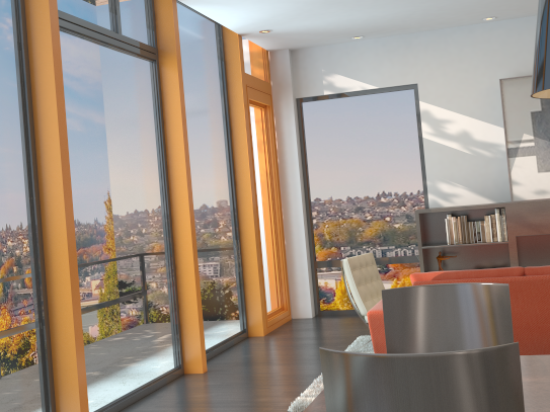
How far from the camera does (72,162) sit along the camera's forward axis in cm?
585

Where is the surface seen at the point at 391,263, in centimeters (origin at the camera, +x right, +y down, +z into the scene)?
(132, 66, 1048)

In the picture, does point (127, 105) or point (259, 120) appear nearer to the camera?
point (127, 105)

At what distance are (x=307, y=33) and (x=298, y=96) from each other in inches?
43.6

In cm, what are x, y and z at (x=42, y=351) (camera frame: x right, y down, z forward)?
(-138, 87, 526)

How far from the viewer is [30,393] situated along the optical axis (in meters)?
5.11

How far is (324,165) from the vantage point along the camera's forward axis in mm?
10677

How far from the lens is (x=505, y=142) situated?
9851 millimetres

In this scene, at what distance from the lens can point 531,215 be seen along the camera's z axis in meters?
9.40

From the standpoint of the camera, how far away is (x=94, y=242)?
6082mm

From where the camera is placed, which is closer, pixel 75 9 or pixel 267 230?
pixel 75 9

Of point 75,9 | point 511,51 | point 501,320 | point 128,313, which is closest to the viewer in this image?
point 501,320

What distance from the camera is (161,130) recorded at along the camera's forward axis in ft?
24.3

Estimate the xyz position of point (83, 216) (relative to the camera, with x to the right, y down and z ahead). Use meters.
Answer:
(-1.28, 0.07, 5.95)

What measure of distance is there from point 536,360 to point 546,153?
6813 mm

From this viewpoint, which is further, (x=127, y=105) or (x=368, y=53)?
(x=368, y=53)

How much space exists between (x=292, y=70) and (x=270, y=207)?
165 centimetres

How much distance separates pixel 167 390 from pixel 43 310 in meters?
1.83

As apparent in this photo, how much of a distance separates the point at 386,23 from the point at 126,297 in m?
4.61

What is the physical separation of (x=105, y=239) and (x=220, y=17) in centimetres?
305

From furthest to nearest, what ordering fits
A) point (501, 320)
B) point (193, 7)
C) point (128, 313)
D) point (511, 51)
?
point (511, 51), point (193, 7), point (128, 313), point (501, 320)

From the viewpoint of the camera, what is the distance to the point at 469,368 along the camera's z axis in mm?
2118

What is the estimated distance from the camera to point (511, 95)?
9922mm
